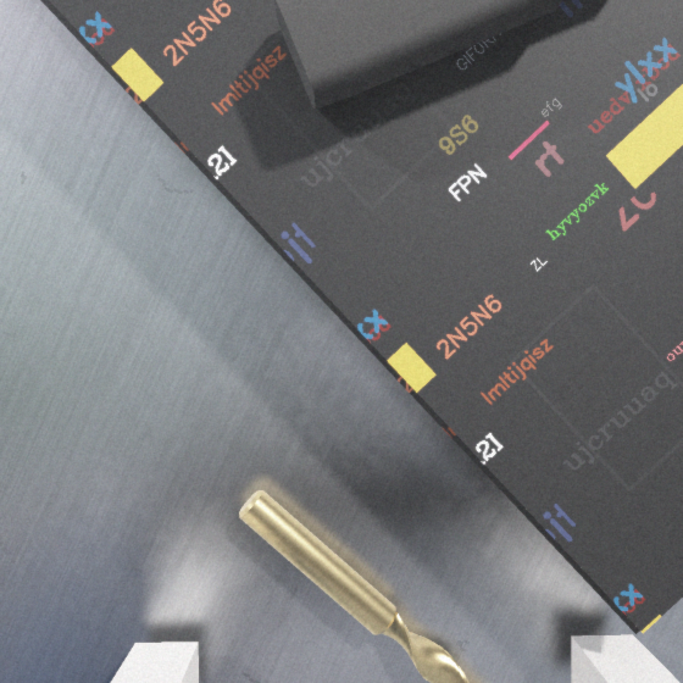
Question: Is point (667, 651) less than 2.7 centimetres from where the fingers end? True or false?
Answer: False.

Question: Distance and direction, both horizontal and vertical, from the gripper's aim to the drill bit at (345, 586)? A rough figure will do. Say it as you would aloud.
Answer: Left one centimetre / up two centimetres.

